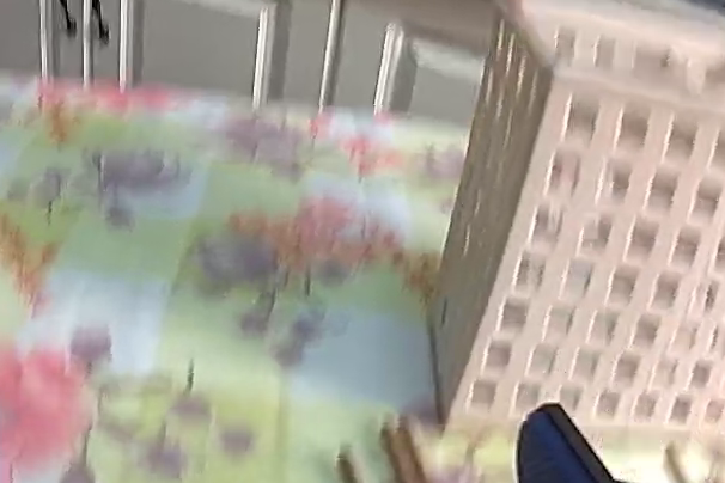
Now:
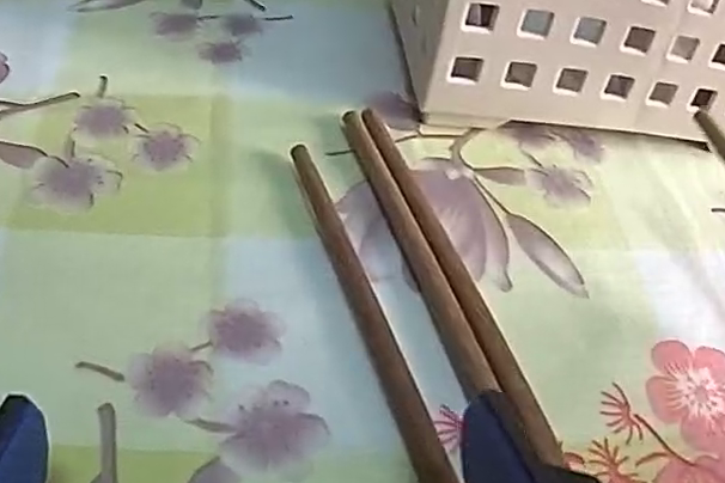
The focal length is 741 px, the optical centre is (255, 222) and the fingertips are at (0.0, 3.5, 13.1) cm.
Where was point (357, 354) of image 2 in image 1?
out of view
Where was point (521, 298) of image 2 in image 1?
out of view
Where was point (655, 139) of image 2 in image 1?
[638, 439]
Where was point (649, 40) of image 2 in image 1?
[634, 370]
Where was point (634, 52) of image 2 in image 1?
[621, 380]
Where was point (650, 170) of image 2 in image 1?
[628, 467]
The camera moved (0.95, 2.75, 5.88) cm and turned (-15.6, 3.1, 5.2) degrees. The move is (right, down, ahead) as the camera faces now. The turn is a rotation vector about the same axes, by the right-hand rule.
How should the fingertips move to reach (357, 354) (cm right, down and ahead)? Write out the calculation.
Match in image 1: out of view, so can't triangulate
Depth ≈ 16.5 cm
Right of the camera = (x - centre x) * depth / focal length = (357 - 255) * 16.5 / 741 = 2.3 cm
Down from the camera = (y - centre y) * depth / focal length = (354 - 222) * 16.5 / 741 = 2.9 cm
From the fingertips = (right, down, depth) - fingertips = (2.3, 2.9, 16.5) - (0.0, 3.5, 13.1) = (2.3, -0.6, 3.4) cm
Between the fingers? no
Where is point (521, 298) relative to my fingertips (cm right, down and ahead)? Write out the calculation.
Match in image 1: out of view, so can't triangulate
Depth ≈ 17.8 cm
Right of the camera ≈ 6.7 cm
Down from the camera ≈ 1.9 cm
From the fingertips = (right, down, depth) - fingertips = (6.7, 1.9, 17.8) - (0.0, 3.5, 13.1) = (6.7, -1.6, 4.7) cm
Between the fingers? no
